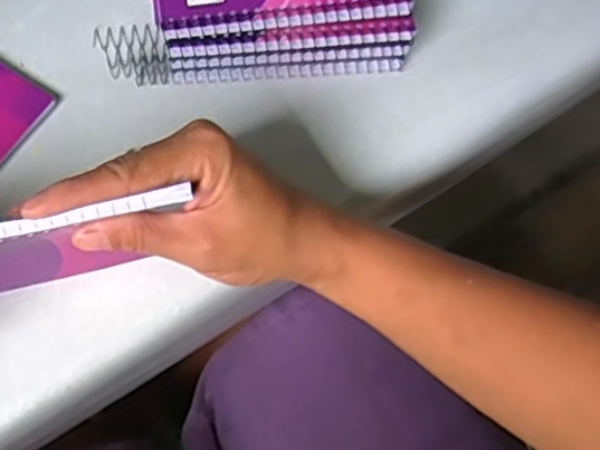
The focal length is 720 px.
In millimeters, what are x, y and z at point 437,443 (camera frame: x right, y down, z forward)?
(79, 129, 453)

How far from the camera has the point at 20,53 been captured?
0.387 metres

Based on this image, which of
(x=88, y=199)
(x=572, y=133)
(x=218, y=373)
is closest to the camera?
(x=88, y=199)

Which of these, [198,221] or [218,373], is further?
[218,373]

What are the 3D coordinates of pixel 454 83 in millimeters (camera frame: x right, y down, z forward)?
(83, -79, 414)

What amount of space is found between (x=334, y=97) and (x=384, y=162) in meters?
0.045

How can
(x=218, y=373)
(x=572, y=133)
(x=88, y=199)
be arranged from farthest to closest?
(x=572, y=133), (x=218, y=373), (x=88, y=199)

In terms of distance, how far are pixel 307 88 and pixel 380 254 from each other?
115 mm

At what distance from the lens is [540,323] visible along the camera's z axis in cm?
33.3

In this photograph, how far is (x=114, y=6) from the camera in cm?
39.9

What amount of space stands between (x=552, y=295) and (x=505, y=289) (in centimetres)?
2.3

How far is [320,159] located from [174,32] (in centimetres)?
10.1

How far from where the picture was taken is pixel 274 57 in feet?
1.253

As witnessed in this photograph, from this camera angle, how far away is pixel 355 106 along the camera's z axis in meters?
0.400

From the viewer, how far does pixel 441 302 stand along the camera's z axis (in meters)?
0.331

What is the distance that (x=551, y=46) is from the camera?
430 mm

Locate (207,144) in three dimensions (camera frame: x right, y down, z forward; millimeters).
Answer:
(-39, -33, 294)

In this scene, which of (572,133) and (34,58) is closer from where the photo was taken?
(34,58)

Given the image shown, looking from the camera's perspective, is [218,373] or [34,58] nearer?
[34,58]

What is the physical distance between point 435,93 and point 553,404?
0.558 ft

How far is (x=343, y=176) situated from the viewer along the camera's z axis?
386 mm

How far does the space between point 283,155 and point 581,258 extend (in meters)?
0.864

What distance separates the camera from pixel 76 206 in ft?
0.890
